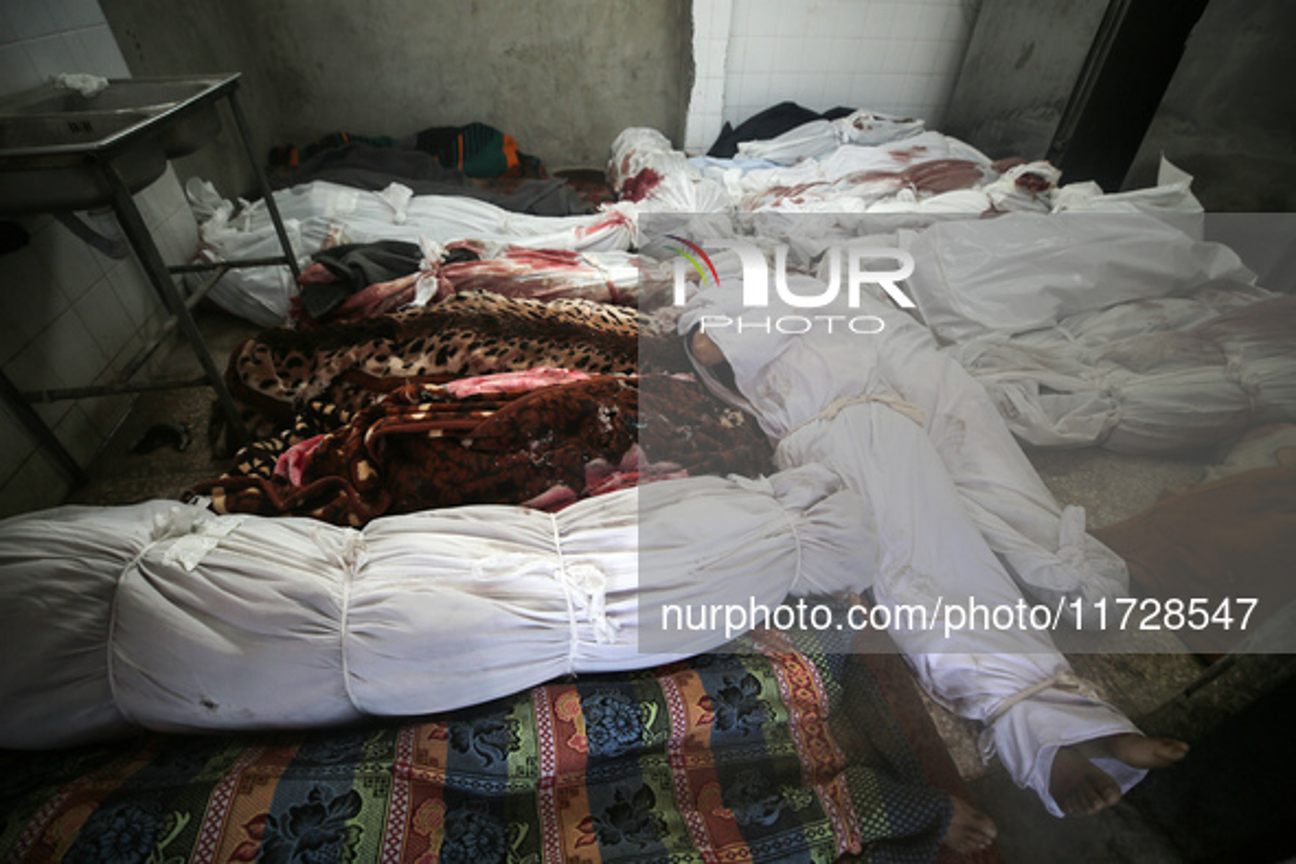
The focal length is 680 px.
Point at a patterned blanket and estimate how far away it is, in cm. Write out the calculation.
Pixel: (487, 450)
Opposite edges: (194, 490), (755, 424)
Apparent size = sqrt((755 - 194)^2 + (490 - 424)^2) = 565 px
Real size ≈ 131.2 cm
Depth = focal length * real size / apparent size = 680 * 131.2 / 565 = 157.9 cm
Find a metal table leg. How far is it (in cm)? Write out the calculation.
Pixel: (169, 294)
Opposite edges: (101, 163), (244, 439)
Apparent size = sqrt((244 - 101)^2 + (439 - 163)^2) = 311 px
Real size ≈ 71.9 cm
Depth = focal length * real size / apparent size = 680 * 71.9 / 311 = 157.2 cm
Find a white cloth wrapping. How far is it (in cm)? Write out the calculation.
Pixel: (935, 512)
Opposite edges: (724, 275), (1128, 783)
Apparent size = sqrt((1128 - 724)^2 + (783 - 275)^2) = 649 px
Real size ≈ 143.4 cm
Depth = focal length * real size / apparent size = 680 * 143.4 / 649 = 150.2 cm
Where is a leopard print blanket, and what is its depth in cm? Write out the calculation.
Pixel: (437, 351)
Opposite edges: (226, 378), (669, 334)
Apparent size = sqrt((669 - 226)^2 + (378 - 334)^2) = 445 px
Real size ≈ 123.2 cm
Depth = focal length * real size / apparent size = 680 * 123.2 / 445 = 188.3 cm
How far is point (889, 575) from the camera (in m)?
1.431
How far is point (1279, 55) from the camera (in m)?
2.377
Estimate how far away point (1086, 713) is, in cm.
121.5
